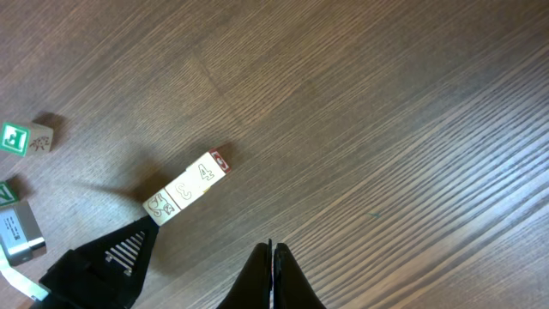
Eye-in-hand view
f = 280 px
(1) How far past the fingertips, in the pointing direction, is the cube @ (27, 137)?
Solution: 19.3 centimeters
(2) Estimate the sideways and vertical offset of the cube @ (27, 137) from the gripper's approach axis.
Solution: 25.5 centimeters left, then 3.3 centimeters down
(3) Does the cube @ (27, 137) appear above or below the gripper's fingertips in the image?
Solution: above
